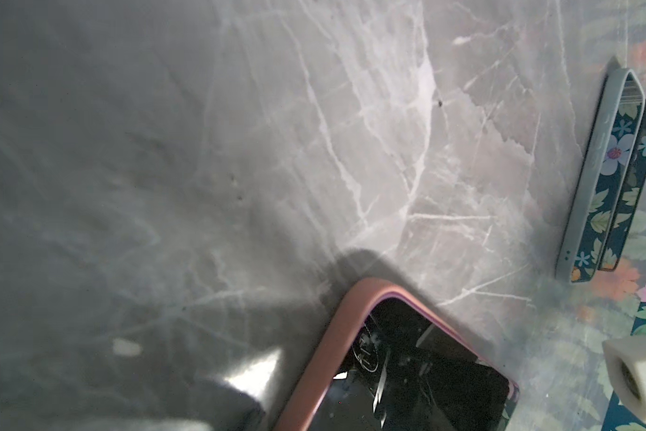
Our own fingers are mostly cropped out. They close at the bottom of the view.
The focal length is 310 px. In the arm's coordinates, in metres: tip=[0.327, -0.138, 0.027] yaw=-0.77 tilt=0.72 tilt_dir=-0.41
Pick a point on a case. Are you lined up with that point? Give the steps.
Case: pixel (316, 390)
Where the gripper would land if it went straight down: (330, 414)
Gap right in the image ~ -0.004 m
Gap up in the image ~ 0.009 m
Image right, in the arm's axes = (cos(yaw), sin(yaw)) = (cos(-0.77), sin(-0.77)) = (0.718, -0.696)
Image up, in the arm's axes = (-sin(yaw), cos(yaw)) = (0.696, 0.718)
Move = gap right * image right + gap up * image up = -0.004 * (0.718, -0.696) + 0.009 * (0.696, 0.718) = (0.003, 0.009) m
Goal = tip + move = (0.327, -0.138) + (0.003, 0.009) = (0.330, -0.129) m
Length of the move = sqrt(0.003**2 + 0.009**2) = 0.009 m
Lined up (within 0.02 m)? 0.009 < 0.02, so yes
